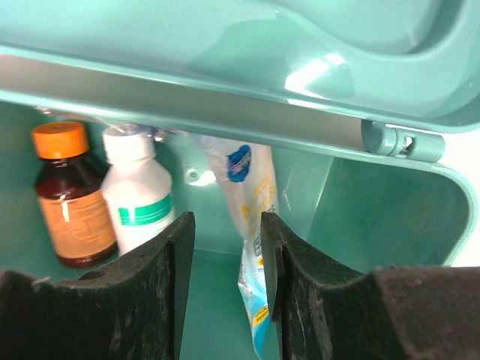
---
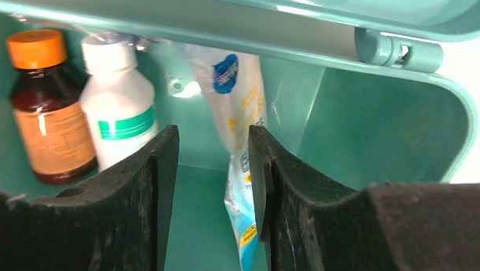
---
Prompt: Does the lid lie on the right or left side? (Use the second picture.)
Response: Left

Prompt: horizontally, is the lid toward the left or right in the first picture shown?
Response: Left

